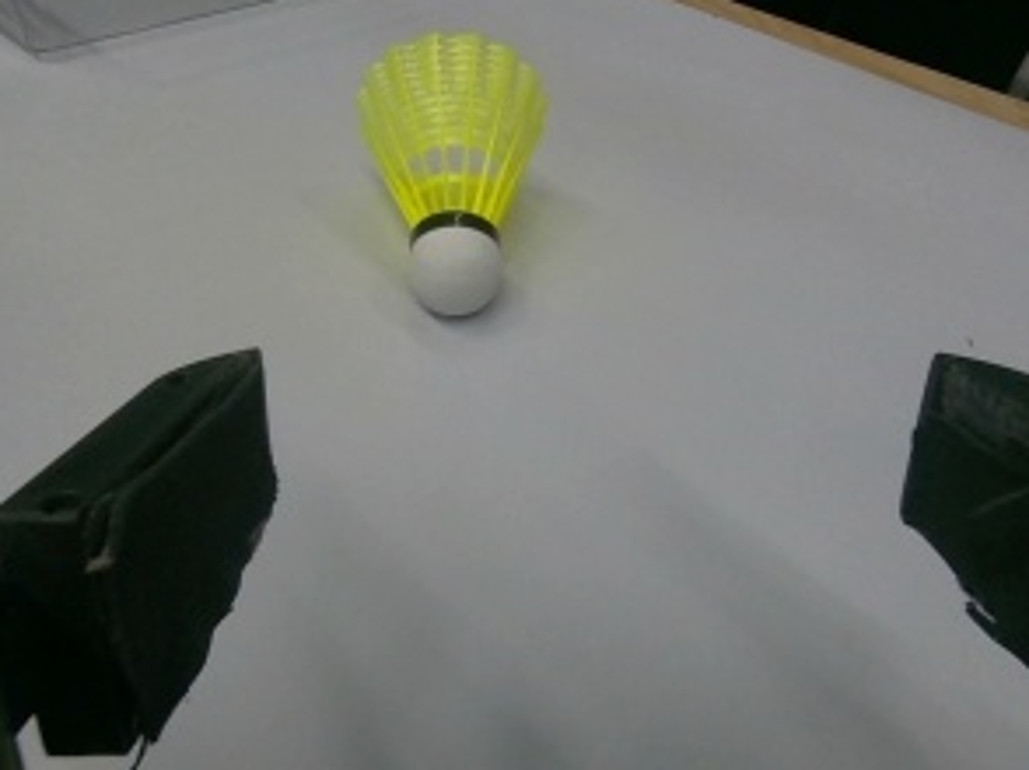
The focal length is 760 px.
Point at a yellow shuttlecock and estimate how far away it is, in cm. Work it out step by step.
Pixel: (453, 99)
Edge pixels: (393, 191), (533, 147)
Size in pixels = √((533 - 393)² + (191 - 147)²) = 147 px
Physical size ≈ 4.7 cm
Depth = focal length · physical size / size in pixels = 760 · 4.7 / 147 = 24.3 cm
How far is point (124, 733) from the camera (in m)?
0.064
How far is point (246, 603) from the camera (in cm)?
15.9
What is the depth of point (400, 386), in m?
0.207
